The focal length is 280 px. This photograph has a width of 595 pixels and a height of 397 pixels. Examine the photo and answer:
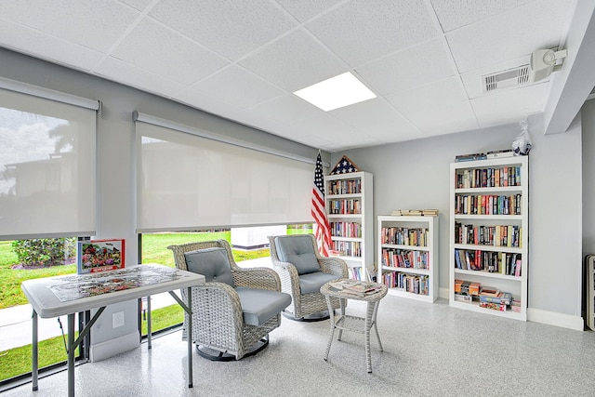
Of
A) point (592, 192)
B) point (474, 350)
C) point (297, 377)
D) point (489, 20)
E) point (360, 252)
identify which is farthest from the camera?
point (360, 252)

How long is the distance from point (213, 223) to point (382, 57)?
2500mm

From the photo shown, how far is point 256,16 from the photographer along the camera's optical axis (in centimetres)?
166

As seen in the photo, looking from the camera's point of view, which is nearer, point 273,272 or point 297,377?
point 297,377

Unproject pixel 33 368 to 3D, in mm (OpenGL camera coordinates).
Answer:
(-1889, -1220, -2016)

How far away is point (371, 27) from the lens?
5.76 ft

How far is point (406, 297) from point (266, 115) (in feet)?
10.9

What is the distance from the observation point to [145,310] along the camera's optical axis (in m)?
2.93

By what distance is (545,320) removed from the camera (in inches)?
131

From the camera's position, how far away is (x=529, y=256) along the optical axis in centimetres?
346

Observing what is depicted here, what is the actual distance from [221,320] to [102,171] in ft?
5.61

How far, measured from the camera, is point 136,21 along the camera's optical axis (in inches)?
67.9

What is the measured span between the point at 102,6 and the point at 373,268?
447 centimetres

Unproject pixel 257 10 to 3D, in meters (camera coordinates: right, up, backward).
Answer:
(-0.23, 1.08, -1.62)

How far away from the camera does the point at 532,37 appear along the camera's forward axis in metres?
1.84

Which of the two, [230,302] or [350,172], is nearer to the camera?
[230,302]

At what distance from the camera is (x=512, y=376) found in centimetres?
224

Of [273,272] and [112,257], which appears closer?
[112,257]

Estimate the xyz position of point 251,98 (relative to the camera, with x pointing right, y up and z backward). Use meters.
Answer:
(-0.47, 1.02, -2.87)

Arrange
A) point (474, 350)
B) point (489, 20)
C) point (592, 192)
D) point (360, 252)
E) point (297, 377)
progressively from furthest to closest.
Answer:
1. point (360, 252)
2. point (592, 192)
3. point (474, 350)
4. point (297, 377)
5. point (489, 20)

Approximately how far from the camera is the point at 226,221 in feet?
11.7

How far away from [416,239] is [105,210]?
12.9 feet

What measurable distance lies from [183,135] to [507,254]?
4.21 m
